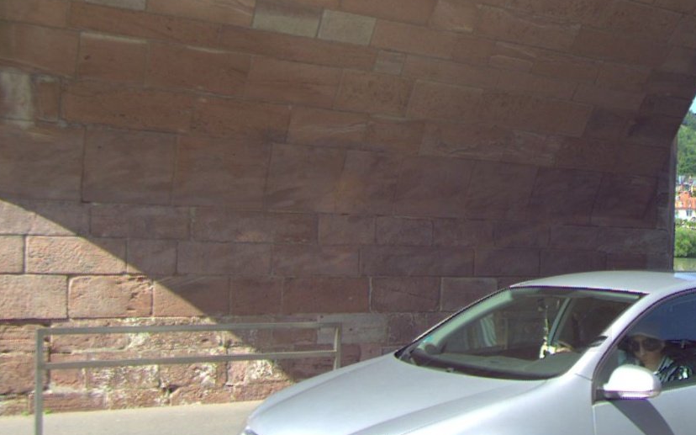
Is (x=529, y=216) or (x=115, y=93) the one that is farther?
(x=529, y=216)

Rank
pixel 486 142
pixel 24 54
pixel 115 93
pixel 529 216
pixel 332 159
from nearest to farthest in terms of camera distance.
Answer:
pixel 24 54 → pixel 115 93 → pixel 332 159 → pixel 486 142 → pixel 529 216

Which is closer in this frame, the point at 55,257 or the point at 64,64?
the point at 64,64

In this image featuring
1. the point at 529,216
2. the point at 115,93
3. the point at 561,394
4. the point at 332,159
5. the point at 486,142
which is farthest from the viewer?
the point at 529,216

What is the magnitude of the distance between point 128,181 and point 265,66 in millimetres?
1446

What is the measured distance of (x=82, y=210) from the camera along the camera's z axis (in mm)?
6963

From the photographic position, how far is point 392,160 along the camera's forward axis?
312 inches

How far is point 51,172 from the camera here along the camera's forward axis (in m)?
6.84

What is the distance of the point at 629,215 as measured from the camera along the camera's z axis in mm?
9484

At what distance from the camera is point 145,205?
23.4 ft

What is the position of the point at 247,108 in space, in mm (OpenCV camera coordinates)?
(-821, -875, 7112)

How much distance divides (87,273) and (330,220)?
7.18 feet

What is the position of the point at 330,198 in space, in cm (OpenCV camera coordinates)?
(-14, -17, 786)

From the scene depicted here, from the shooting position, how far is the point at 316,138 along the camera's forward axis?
751 centimetres

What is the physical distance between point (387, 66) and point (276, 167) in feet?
4.29

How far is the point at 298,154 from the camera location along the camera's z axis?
7571 mm

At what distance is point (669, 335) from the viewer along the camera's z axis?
4469 mm

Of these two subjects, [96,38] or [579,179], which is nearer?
[96,38]

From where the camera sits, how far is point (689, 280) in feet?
13.9

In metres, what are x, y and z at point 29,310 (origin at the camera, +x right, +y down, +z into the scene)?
(-2.48, 0.71, 6.76)

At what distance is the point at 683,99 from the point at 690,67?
0.39 meters

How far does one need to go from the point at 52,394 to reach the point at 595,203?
5875 mm

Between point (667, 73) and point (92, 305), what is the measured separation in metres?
6.06
